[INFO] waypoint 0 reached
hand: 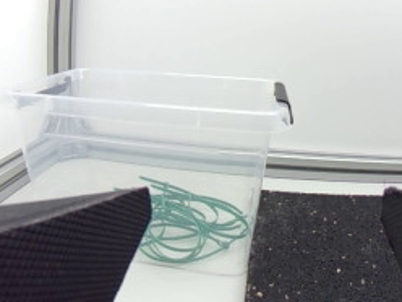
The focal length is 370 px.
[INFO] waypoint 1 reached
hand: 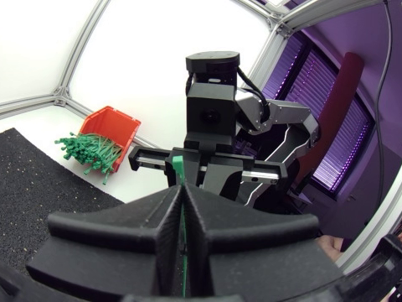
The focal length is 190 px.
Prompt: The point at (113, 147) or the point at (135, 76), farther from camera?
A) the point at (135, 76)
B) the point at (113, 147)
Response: A) the point at (135, 76)

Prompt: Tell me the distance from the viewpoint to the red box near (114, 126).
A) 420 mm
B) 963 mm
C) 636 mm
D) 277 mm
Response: C) 636 mm

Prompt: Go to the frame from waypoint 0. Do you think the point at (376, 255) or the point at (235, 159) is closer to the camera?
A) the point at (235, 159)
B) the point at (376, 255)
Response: A) the point at (235, 159)

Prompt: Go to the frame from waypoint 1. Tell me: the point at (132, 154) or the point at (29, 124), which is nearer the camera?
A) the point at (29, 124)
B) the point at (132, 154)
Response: B) the point at (132, 154)

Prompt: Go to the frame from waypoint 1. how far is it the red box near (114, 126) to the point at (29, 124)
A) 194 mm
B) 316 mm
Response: B) 316 mm

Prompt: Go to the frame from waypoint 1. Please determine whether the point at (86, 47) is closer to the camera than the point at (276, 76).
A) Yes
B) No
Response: A) Yes

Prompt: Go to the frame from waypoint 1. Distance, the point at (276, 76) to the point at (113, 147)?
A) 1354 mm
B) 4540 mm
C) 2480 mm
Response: C) 2480 mm

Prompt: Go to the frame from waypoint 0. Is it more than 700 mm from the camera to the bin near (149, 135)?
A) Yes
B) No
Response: B) No

